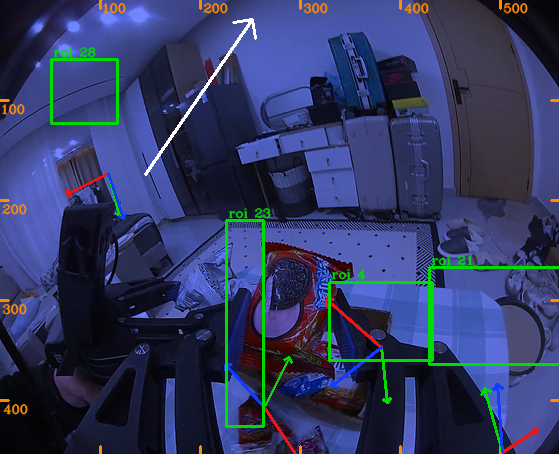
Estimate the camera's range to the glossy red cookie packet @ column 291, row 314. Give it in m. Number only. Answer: 0.09
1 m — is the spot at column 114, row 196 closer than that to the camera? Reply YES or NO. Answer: NO
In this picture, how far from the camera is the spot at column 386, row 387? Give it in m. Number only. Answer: 0.05
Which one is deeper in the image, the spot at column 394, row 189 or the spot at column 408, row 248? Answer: spot at column 394, row 189
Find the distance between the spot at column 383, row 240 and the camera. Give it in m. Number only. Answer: 1.31
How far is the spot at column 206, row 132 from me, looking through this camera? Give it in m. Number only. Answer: 1.84
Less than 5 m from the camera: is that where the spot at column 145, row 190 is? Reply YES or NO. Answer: YES
